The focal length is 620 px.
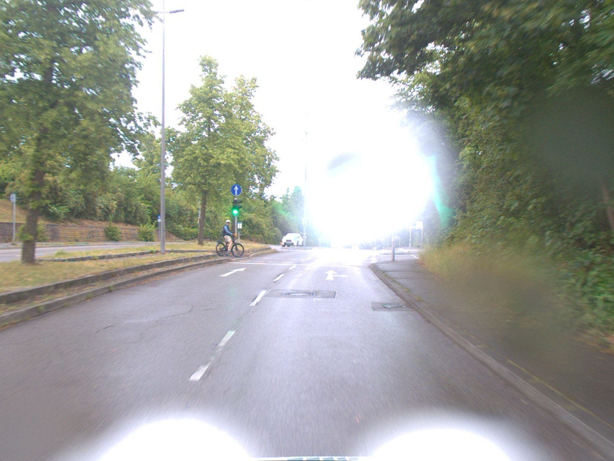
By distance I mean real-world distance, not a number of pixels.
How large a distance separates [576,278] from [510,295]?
2119mm

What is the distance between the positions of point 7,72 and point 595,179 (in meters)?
13.8

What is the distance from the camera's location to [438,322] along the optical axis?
32.8ft

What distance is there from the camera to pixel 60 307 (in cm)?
1085

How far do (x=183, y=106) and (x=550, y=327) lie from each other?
98.9ft

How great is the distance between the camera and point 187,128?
3598cm

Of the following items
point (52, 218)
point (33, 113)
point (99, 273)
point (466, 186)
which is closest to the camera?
point (99, 273)

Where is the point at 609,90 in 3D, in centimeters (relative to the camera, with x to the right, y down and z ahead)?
(417, -185, 855)

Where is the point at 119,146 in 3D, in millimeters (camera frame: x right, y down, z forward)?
(-4568, -1949, 15090)

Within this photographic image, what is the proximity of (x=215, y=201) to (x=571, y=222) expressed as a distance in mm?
33873

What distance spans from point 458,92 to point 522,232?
4.63m

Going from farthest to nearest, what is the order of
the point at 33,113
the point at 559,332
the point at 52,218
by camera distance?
the point at 52,218
the point at 33,113
the point at 559,332

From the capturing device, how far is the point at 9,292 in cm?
1010

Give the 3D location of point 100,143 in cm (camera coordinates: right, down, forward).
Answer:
(-490, -198, 1469)

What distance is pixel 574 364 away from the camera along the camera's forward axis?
20.5 feet

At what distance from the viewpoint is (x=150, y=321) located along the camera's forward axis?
971 centimetres

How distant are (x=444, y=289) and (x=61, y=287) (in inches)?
325

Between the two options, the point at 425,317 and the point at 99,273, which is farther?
the point at 99,273

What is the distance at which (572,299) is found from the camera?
8.74 meters

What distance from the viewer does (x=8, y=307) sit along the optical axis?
950 centimetres

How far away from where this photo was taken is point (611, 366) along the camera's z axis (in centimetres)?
618

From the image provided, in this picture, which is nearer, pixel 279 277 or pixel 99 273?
pixel 99 273

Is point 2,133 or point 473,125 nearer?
point 2,133
